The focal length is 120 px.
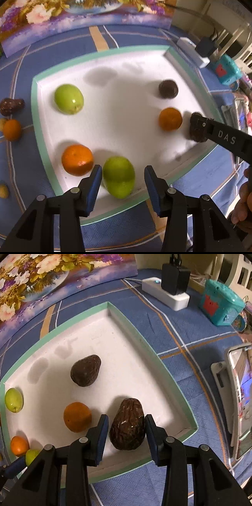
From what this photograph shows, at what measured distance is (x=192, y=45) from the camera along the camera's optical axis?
261mm

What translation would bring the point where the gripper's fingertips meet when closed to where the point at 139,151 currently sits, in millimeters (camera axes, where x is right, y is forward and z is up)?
(23, 30, 12)

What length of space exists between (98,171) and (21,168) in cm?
13.5

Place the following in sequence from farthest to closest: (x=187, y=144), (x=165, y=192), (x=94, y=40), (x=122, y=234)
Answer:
(x=94, y=40)
(x=187, y=144)
(x=122, y=234)
(x=165, y=192)

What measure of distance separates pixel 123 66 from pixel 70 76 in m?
0.096

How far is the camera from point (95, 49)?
203mm

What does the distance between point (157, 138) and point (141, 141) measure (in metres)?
0.027

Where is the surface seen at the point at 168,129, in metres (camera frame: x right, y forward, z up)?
(0.059, 0.158, -0.004)

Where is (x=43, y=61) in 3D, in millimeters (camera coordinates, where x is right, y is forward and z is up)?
(-170, 180, 141)

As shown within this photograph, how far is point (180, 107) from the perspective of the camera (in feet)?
0.638

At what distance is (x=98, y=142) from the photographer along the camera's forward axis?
0.152 m

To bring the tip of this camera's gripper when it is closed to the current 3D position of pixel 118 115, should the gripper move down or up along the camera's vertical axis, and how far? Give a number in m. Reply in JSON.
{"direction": "up", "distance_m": 0.060}

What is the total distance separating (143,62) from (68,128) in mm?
188

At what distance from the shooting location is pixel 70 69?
0.169 meters

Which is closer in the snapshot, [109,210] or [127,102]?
[109,210]

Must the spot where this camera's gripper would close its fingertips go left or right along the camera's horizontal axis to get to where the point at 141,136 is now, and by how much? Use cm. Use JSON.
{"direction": "right", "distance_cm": 2.6}

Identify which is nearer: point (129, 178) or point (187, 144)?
point (129, 178)

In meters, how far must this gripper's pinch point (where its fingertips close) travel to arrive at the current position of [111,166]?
0.016

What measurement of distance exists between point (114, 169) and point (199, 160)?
122mm

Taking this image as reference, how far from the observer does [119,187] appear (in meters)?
0.108

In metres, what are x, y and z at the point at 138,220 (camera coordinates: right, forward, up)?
(0.019, 0.125, -0.128)

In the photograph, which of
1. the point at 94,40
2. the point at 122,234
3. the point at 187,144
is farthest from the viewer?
the point at 94,40

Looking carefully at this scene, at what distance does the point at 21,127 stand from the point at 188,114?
28.6 cm

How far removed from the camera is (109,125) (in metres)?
0.162

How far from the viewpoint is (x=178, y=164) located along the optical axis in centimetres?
16.1

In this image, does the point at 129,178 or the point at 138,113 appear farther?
the point at 138,113

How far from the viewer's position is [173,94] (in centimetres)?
17.3
